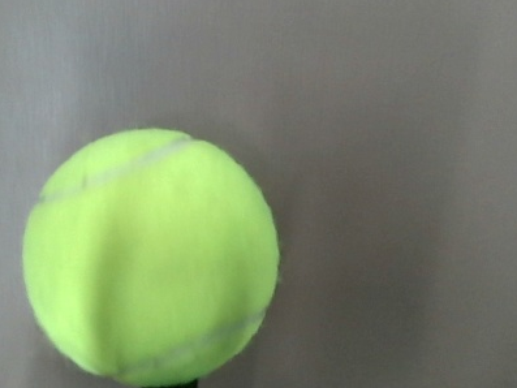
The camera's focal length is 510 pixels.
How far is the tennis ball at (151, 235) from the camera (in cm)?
12.9
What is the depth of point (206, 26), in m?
0.157
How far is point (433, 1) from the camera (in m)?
0.161
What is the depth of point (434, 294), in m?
0.166
